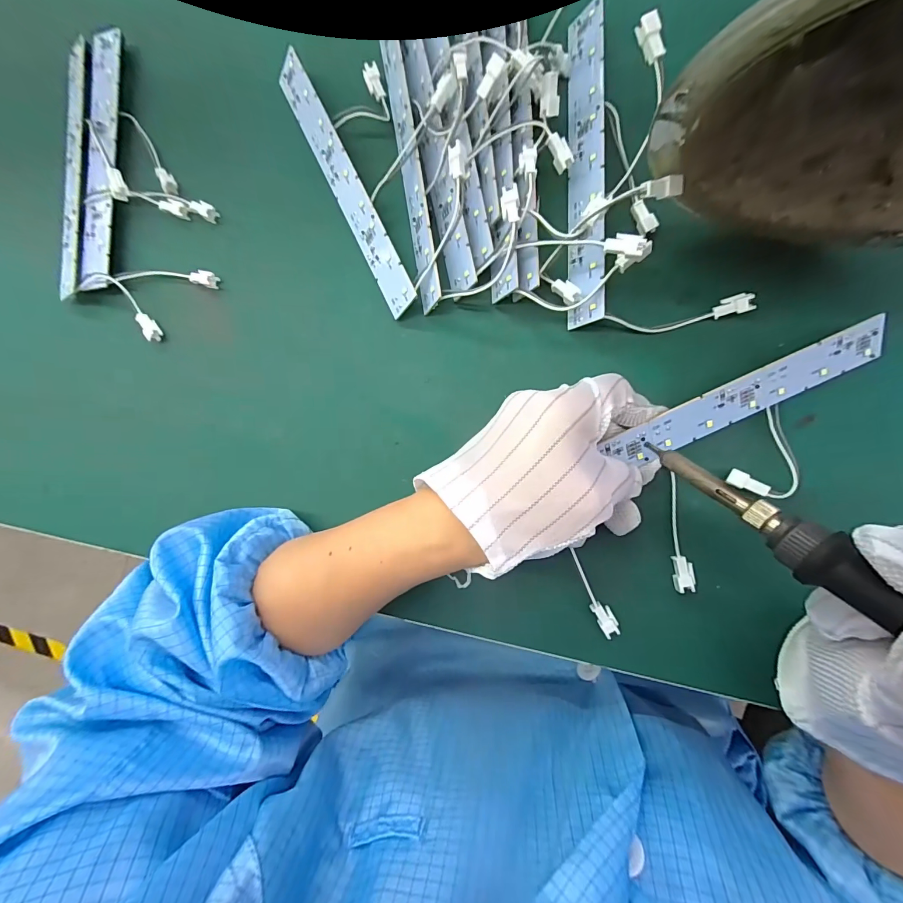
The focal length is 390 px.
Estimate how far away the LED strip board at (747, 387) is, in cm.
20.8
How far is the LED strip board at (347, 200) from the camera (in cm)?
25.6
